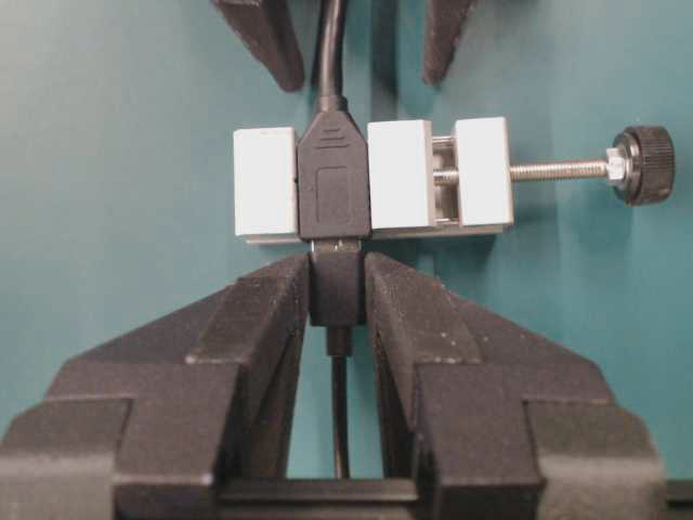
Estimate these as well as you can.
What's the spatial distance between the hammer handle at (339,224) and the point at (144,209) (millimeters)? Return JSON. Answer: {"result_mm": null}
Point to a teal table. Return JSON. Answer: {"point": [109, 130]}
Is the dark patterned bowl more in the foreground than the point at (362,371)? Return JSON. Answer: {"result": null}
Which sits further from the lens, the black knob or the point at (138,202)? Return JSON. Answer: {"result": "point at (138,202)"}
Where in the image can you see the metal screw? Return JSON. Answer: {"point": [563, 169]}
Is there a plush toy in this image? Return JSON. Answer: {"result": false}
